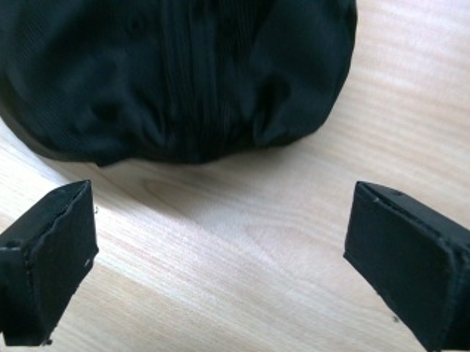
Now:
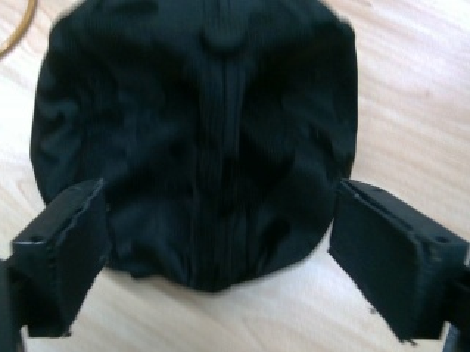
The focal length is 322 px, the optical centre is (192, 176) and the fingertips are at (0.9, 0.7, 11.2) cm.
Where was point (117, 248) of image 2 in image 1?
[75, 122]
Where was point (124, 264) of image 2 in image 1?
[87, 143]
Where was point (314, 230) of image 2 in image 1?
[320, 93]
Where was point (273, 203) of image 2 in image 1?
[266, 48]
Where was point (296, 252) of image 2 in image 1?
[300, 117]
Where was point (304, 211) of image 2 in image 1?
[303, 64]
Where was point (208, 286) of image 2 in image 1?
[193, 155]
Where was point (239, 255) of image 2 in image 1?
[228, 98]
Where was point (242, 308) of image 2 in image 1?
[245, 214]
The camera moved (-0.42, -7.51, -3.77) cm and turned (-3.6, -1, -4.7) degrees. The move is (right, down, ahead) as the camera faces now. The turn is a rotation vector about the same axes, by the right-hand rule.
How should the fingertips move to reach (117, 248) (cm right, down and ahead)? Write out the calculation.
Match in image 1: (75, 122)
Lens distortion: small
With the camera's turn undone = (75, 122) rotated by (3.6, 1, 4.7) degrees = (85, 92)
Disparity in y = 92 − 248 = -156 px
Pixels from centre = 92 − 176 = -84 px
Depth = (focal length × move down − pixels from centre × move ahead) / disparity = (322 × (-7.51) − (-84) × (-3.77)) / (-156) = (-2418.22 − 316.68) / (-156) = -2734.9 / (-156) = 17.5 cm
Right of the camera = (x − centre x) × depth / focal length = (117 − 192) × 17.5 / 322 = -4.1 cm
Down from the camera = (y − centre y) × depth / focal length = (248 − 176) × 17.5 / 322 = 3.9 cm
From the fingertips = (right, down, depth) − fingertips = (-4.1, 3.9, 17.5) − (0.9, 0.7, 11.2) = (-5.0, 3.2, 6.3) cm
Is that point where the fingertips would close? no
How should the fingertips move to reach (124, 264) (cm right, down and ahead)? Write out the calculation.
Match in image 1: (87, 143)
Lens distortion: small
With the camera's turn undone = (87, 143) rotated by (3.6, 1, 4.7) degrees = (96, 114)
Disparity in y = 114 − 264 = -150 px
Pixels from centre = 114 − 176 = -62 px
Depth = (focal length × move down − pixels from centre × move ahead) / disparity = (322 × (-7.51) − (-62) × (-3.77)) / (-150) = (-2418.22 − 233.74) / (-150) = -2651.96 / (-150) = 17.7 cm
Right of the camera = (x − centre x) × depth / focal length = (124 − 192) × 17.7 / 322 = -3.7 cm
Down from the camera = (y − centre y) × depth / focal length = (264 − 176) × 17.7 / 322 = 4.8 cm
From the fingertips = (right, down, depth) − fingertips = (-3.7, 4.8, 17.7) − (0.9, 0.7, 11.2) = (-4.6, 4.1, 6.5) cm
Is that point where the fingertips would close? no
